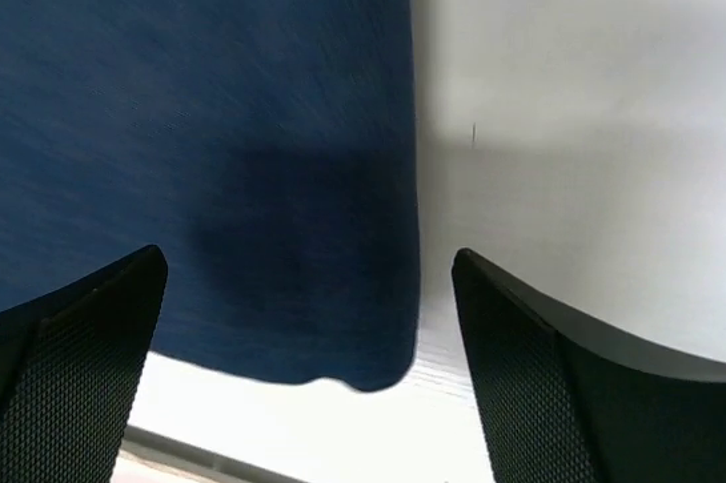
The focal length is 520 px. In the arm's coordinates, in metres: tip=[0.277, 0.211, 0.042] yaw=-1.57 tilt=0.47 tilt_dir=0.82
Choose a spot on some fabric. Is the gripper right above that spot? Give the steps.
Fabric: at (152, 57)
Going straight down, the gripper lands at: (329, 223)
Offset right in the image ≈ -0.052 m
Offset up in the image ≈ 0.048 m
Image right, in the arm's axes = (cos(yaw), sin(yaw)) = (cos(-1.57), sin(-1.57)) = (0.001, -1.000)
Image up, in the arm's axes = (-sin(yaw), cos(yaw)) = (1.000, 0.001)
Move = offset right × image right + offset up × image up = -0.052 × (0.001, -1.000) + 0.048 × (1.000, 0.001) = (0.048, 0.052) m
Target = tip + move = (0.277, 0.211) + (0.048, 0.052) = (0.325, 0.263) m
Length of the move = √(0.048² + 0.052²) = 0.071 m
Lined up (within 0.02 m)? 0.071 ≥ 0.02, so no
